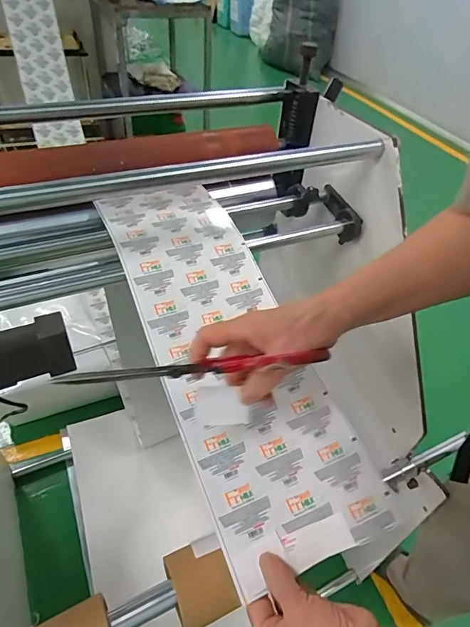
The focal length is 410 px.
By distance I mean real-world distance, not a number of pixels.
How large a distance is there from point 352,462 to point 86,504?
0.837 meters

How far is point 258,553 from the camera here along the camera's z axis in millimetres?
370

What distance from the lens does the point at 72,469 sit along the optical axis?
1128mm

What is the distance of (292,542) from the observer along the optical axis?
14.78 inches

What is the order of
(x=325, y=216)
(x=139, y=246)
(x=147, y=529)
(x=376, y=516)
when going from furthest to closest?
(x=147, y=529), (x=325, y=216), (x=139, y=246), (x=376, y=516)

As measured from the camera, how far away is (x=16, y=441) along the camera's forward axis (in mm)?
1201

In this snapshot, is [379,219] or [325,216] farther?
[325,216]

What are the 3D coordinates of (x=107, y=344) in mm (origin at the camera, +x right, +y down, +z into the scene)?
(-382, 93, 1239)

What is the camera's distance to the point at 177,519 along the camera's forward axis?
39.82 inches

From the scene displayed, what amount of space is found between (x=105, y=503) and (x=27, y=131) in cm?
84.7

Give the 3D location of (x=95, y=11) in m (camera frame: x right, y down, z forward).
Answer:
(-0.632, -1.363, 1.872)

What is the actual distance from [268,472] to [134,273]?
0.908 feet

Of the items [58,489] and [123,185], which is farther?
[58,489]

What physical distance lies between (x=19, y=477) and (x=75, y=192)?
0.966 m

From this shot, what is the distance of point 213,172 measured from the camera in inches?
18.80

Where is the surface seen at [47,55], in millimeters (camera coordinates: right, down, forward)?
(-714, -982, 1577)

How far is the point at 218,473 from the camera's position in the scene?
0.417 m

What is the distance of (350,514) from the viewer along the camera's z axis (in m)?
0.390

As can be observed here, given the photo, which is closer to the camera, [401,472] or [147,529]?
[401,472]

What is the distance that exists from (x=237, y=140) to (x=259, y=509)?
0.555m

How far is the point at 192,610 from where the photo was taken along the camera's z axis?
52.9 cm

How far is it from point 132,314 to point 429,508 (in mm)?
861

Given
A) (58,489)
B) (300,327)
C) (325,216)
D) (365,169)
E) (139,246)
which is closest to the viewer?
(300,327)
